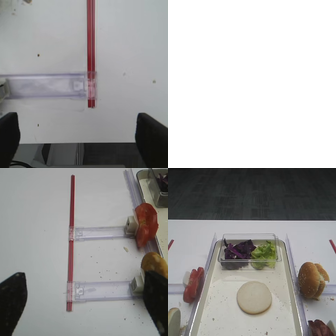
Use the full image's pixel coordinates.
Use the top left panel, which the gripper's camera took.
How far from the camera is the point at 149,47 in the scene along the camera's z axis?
22.2cm

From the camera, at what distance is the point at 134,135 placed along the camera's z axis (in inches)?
10.14

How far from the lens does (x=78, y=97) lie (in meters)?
0.238

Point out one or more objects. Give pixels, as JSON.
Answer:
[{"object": "clear rail", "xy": [45, 85]}]

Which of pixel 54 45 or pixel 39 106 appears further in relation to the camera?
pixel 39 106

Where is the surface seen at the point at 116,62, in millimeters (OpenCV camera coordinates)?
(43, -28, 226)

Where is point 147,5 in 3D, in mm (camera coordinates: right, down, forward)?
(77, -95, 208)

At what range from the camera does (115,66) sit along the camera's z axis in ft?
0.747

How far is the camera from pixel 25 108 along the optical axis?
0.789 ft

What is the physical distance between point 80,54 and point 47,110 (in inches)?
3.64

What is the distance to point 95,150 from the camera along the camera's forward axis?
895 mm

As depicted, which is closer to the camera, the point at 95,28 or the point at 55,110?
the point at 95,28

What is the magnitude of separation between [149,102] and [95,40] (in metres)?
0.115

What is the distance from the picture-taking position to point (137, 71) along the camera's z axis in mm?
231

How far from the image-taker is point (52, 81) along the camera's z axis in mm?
230

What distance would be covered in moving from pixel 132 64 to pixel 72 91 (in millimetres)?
88

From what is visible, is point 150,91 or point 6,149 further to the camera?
point 150,91

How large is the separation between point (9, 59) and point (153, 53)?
0.619ft
